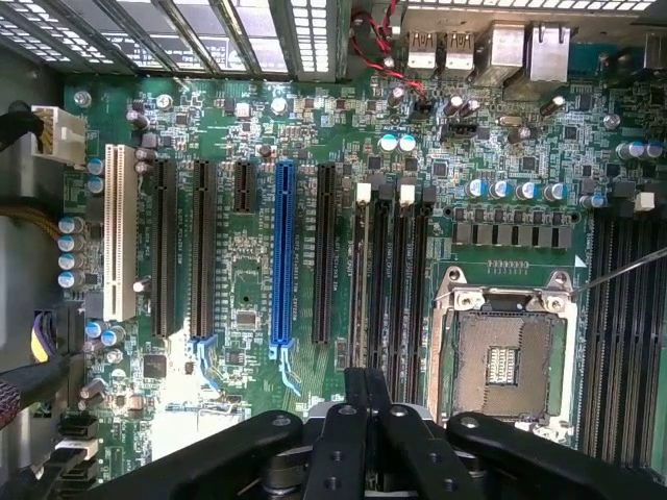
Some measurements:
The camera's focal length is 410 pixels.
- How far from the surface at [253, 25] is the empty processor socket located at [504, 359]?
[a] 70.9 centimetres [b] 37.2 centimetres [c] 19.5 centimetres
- [c] 19.5 centimetres
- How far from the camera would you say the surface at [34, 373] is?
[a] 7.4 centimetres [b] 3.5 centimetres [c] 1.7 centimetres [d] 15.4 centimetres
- [d] 15.4 centimetres
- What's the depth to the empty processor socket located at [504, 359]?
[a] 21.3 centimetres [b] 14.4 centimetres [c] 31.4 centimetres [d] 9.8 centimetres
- [a] 21.3 centimetres
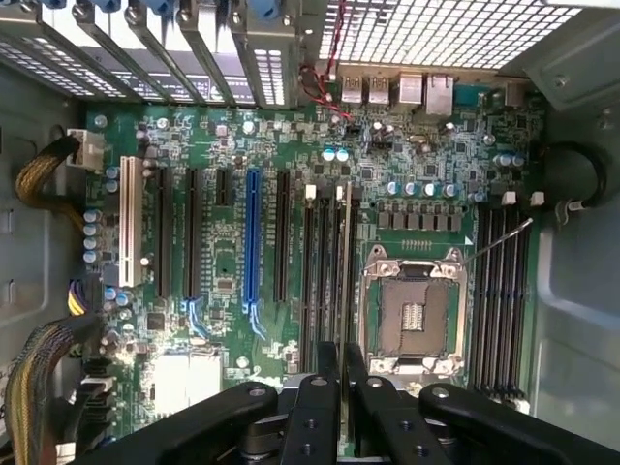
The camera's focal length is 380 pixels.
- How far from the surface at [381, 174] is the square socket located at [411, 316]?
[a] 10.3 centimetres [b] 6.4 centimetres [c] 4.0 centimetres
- [a] 10.3 centimetres
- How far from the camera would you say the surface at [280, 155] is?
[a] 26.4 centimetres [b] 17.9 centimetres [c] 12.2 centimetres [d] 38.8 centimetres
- [a] 26.4 centimetres
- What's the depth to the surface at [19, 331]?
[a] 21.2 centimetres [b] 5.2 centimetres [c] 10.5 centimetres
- [a] 21.2 centimetres
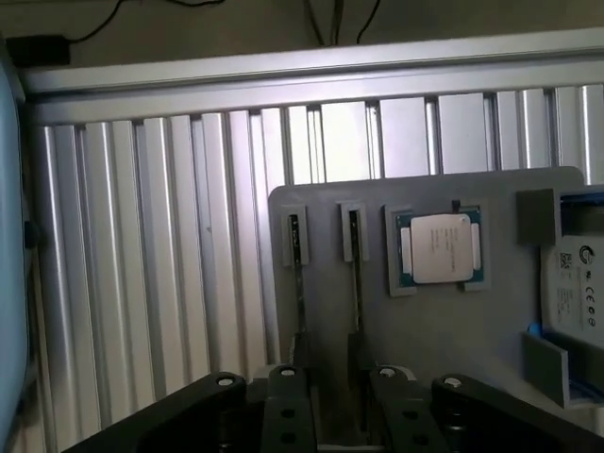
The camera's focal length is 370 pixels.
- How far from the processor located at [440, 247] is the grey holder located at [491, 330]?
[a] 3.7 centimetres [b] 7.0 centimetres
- [b] 7.0 centimetres
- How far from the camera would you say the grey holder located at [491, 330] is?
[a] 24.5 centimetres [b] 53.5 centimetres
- [a] 24.5 centimetres
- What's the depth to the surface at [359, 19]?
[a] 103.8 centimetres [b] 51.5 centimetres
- [a] 103.8 centimetres
